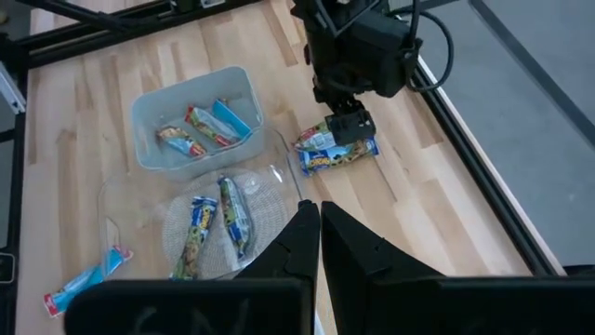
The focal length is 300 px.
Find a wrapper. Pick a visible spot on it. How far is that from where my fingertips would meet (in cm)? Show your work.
Where the fingertips would meet: at (324, 217), depth ≈ 10.9 cm
Wrapper: at (321, 159), depth ≈ 48.2 cm
Ahead = object depth − fingertip depth = 48.2 − 10.9 = 37.3 cm
Right of the fingertips ≈ 3.0 cm
Down from the fingertips ≈ -2.8 cm
Straight-line distance = √(ahead² + right² + down²) = √(37.3² + 3.0² + (-2.8)²) = 37.5 cm
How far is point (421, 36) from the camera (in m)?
1.686
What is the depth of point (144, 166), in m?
0.438
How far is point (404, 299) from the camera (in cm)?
4.7
